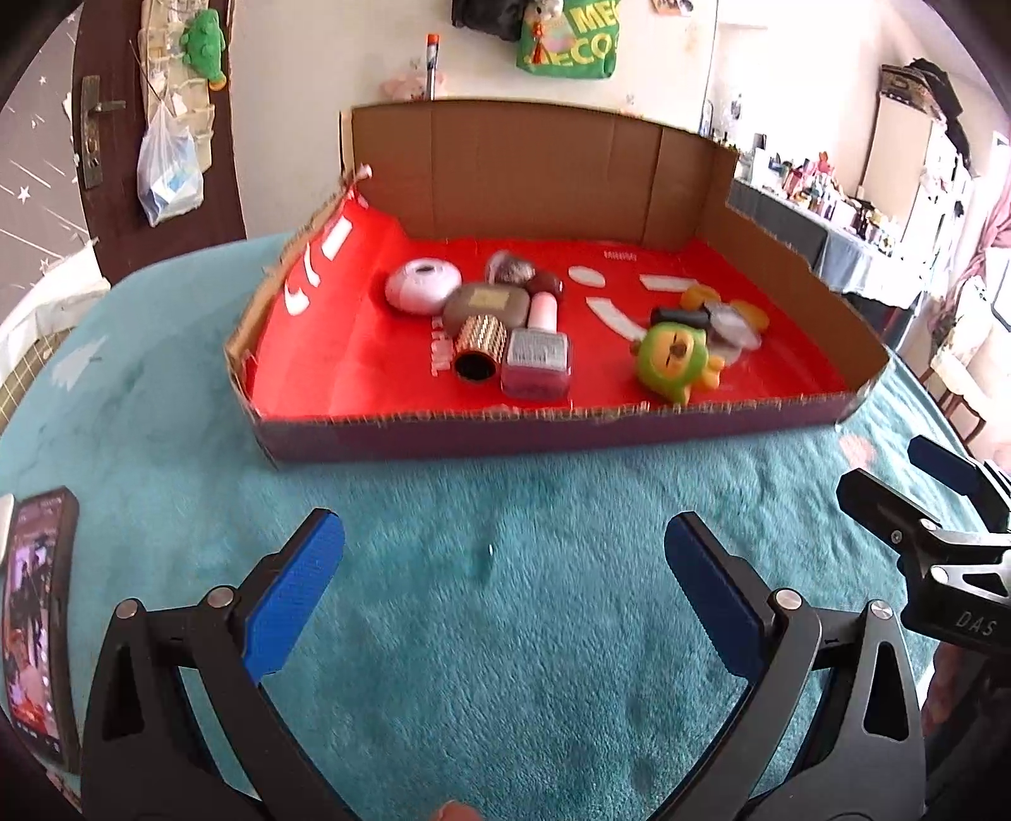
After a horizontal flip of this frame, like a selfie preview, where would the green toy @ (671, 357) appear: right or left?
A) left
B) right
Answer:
A)
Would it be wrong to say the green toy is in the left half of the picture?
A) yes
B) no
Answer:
A)
